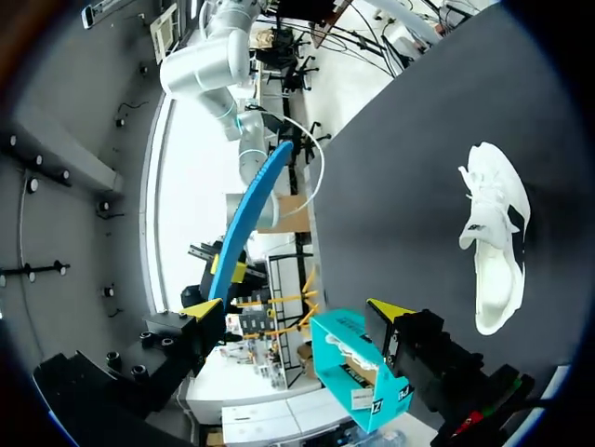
what is distance between the surface at <302, 139> and the surface at <174, 278>
(A) 2933mm
(B) 1697mm
(A) 2933mm
Distance from camera: which is greater, the surface at <385, 377> or the surface at <337, 217>?
(A) the surface at <337, 217>
(B) the surface at <385, 377>
(A) the surface at <337, 217>
Does the surface at <441, 122> sit beyond the 100mm mark from the camera?
(A) No
(B) Yes
(B) Yes
Which is more close to camera, the surface at <358, 268> or the surface at <174, 278>?
(A) the surface at <358, 268>
(B) the surface at <174, 278>
(A) the surface at <358, 268>
I want to know how far the surface at <302, 139> is from the camera.
(A) 2449mm
(B) 1340mm
(A) 2449mm
How far into the scene is the surface at <298, 386>, counting from the camera?
(A) 2572mm
(B) 1734mm
(A) 2572mm
